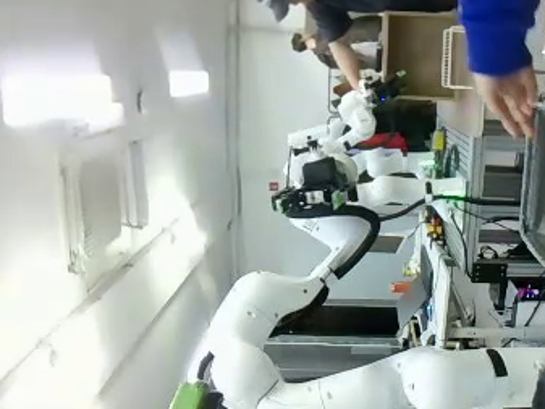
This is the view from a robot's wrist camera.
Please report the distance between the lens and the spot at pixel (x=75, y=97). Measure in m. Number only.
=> 2.776
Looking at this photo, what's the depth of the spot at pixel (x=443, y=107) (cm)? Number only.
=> 264.1
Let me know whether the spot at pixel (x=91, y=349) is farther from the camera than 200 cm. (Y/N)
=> Y
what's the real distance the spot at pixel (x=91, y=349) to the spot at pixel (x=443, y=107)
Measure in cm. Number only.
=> 209.2
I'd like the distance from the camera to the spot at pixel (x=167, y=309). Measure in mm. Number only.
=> 3842
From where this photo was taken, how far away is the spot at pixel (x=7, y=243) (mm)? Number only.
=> 2202
